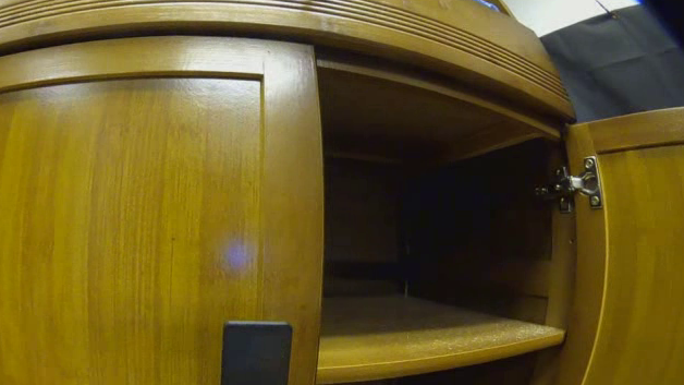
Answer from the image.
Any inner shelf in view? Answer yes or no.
Yes
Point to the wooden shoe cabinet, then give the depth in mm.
(x=251, y=3), 196 millimeters
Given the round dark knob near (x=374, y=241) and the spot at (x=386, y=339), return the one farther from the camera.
I don't see the round dark knob anywhere in the frame.
